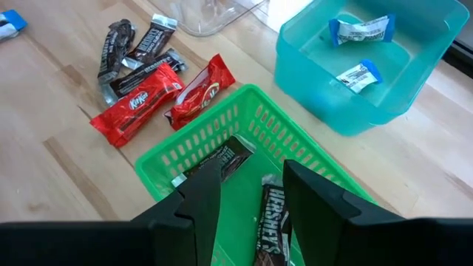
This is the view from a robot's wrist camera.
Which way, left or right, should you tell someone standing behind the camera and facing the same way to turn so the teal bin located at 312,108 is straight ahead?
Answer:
right
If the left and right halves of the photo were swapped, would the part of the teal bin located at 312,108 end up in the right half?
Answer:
no
